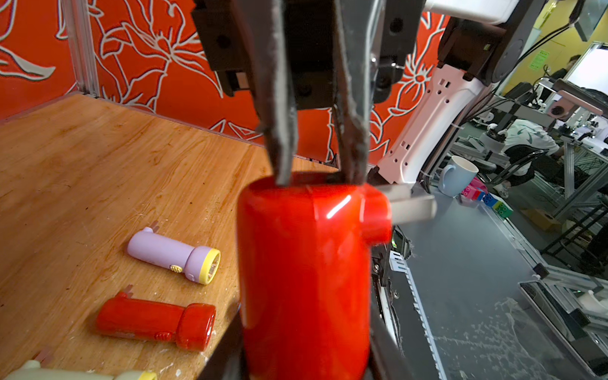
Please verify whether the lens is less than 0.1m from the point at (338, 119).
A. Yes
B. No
A
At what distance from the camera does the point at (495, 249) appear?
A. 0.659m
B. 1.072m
A
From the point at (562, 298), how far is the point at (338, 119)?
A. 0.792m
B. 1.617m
A
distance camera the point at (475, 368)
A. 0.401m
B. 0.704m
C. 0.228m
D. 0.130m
A
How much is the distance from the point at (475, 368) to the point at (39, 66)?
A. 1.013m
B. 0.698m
A
